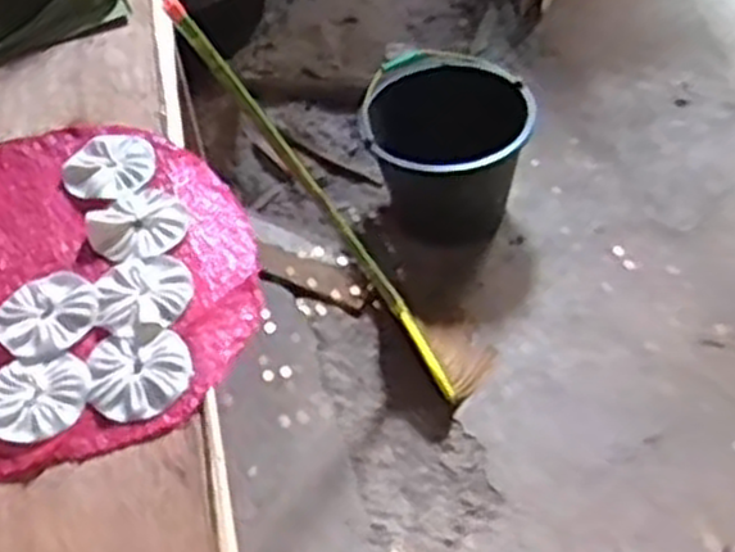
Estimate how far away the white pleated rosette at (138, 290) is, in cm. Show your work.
Opposite edges: (94, 285), (194, 285)
Actual size ≈ 7.3 cm
Size in the image = 194 - 94 = 100 px
Focal length ≈ 1010 px
Depth = focal length × actual size / size in the image = 1010 × 7.3 / 100 = 73.7 cm
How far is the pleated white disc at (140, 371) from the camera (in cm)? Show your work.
Opposite edges: (89, 372), (194, 372)
Actual size ≈ 7.2 cm
Size in the image = 194 - 89 = 105 px
Depth = focal length × actual size / size in the image = 1010 × 7.2 / 105 = 69.3 cm
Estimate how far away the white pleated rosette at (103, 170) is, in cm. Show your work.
Opposite edges: (61, 167), (157, 166)
Actual size ≈ 7.9 cm
Size in the image = √((157 - 61)² + (167 - 166)²) = 96 px
Depth = focal length × actual size / size in the image = 1010 × 7.9 / 96 = 83.1 cm
